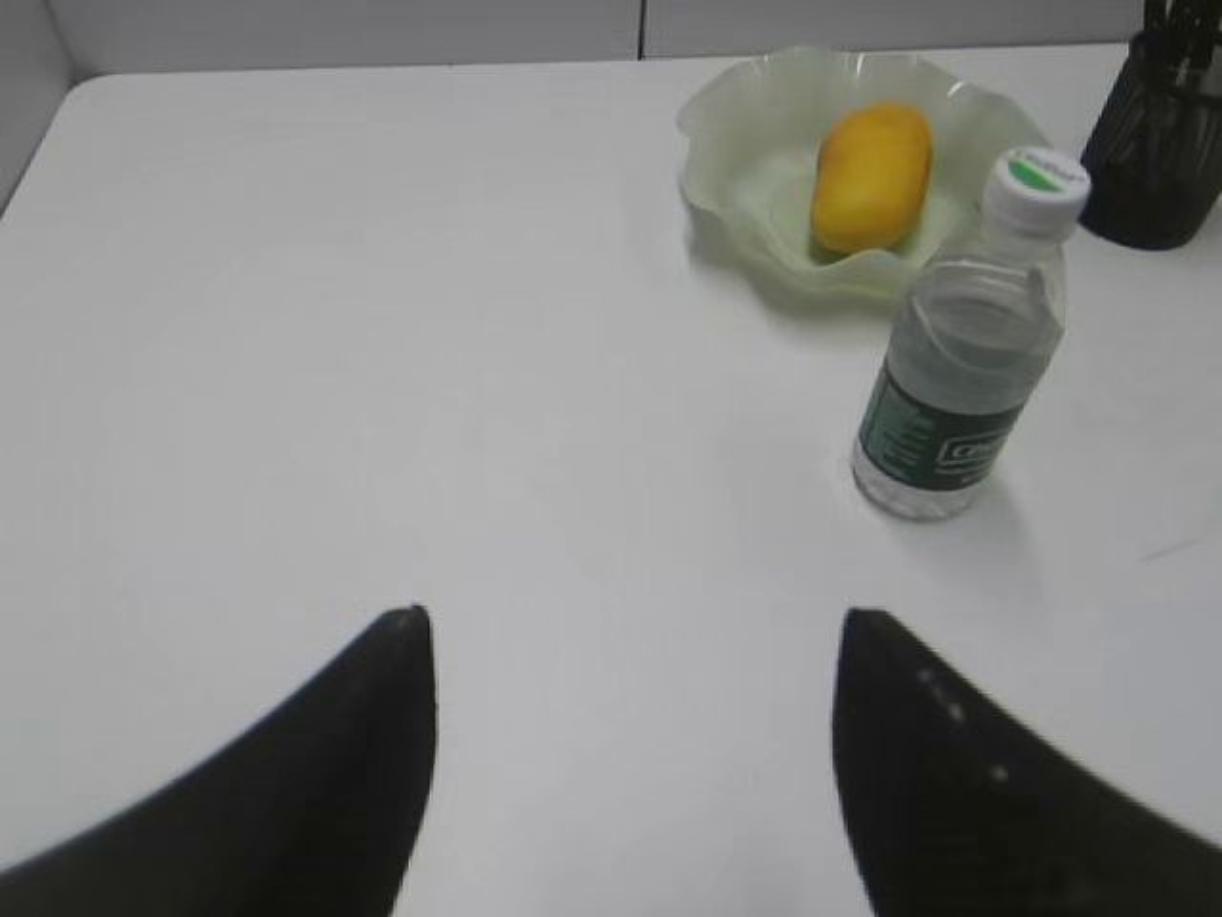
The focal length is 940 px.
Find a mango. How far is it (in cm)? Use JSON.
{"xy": [875, 157], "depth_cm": 52.1}
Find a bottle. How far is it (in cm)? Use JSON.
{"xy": [978, 329], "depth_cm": 34.1}
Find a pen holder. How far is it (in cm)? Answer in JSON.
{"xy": [1152, 157], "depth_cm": 52.0}
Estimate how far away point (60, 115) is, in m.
0.621
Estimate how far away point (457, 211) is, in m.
0.564
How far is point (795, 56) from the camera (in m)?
0.589
